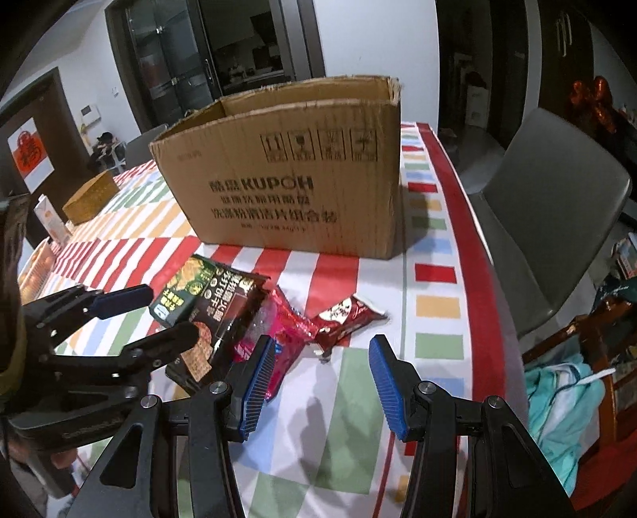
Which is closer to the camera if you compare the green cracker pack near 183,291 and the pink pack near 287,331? The pink pack
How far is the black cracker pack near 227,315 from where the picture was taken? 18.4 centimeters
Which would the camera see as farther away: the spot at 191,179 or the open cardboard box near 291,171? The spot at 191,179
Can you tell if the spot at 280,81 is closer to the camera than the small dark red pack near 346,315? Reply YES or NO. NO
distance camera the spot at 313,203 19.3 centimeters
